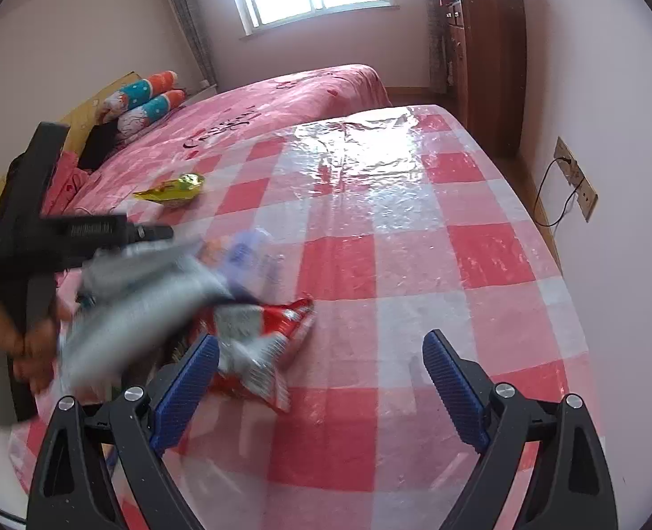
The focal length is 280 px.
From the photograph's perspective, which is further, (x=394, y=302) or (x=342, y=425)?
(x=394, y=302)

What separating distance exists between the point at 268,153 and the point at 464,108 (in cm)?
134.0

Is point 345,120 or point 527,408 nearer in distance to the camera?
point 527,408

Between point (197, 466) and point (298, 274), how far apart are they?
0.15 meters

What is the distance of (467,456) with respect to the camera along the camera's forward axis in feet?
0.32

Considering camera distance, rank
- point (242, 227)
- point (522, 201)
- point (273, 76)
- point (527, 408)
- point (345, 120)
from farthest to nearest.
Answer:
point (273, 76)
point (522, 201)
point (345, 120)
point (242, 227)
point (527, 408)

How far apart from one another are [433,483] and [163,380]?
0.412ft

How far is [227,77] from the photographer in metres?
2.29

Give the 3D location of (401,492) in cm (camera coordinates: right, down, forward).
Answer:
(3.6, 10.8, 9.4)

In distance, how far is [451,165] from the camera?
241mm

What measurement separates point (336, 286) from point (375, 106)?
1327 millimetres

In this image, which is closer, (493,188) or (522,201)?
(493,188)

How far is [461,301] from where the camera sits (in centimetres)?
15.3

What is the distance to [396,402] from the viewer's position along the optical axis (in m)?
0.13

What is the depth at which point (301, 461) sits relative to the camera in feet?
0.38

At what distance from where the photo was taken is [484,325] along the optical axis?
0.456 feet

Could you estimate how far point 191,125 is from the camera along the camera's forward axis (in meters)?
1.07

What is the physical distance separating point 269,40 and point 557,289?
2864mm

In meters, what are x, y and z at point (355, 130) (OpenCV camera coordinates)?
(0.040, -0.178, 0.334)

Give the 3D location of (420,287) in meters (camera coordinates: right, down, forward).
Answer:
(0.060, 0.014, 0.167)

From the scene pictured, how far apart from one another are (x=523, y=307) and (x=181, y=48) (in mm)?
3411

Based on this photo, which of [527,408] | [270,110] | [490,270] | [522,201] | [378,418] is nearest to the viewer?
[527,408]

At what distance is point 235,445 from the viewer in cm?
12.6
